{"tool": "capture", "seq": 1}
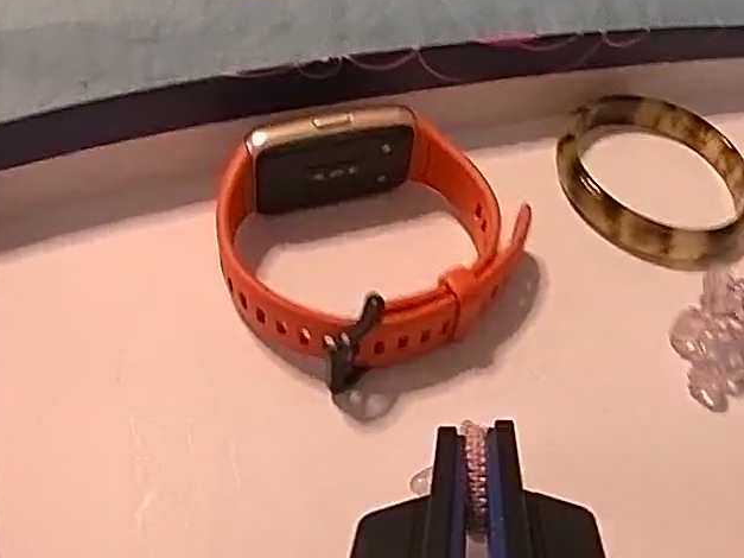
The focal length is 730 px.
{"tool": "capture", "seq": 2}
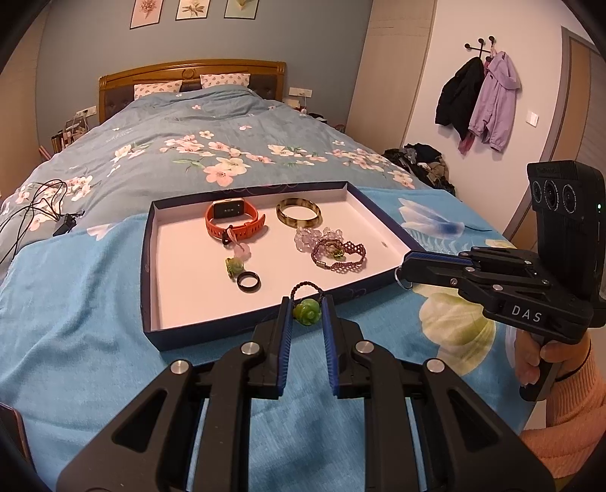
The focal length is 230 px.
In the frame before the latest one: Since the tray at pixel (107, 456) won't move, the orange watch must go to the left in the image to meet it.
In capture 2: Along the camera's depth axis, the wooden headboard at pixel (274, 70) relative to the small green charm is farther.
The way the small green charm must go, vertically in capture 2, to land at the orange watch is up.
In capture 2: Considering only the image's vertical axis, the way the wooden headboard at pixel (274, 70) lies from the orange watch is up.
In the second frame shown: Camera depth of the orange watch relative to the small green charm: farther.
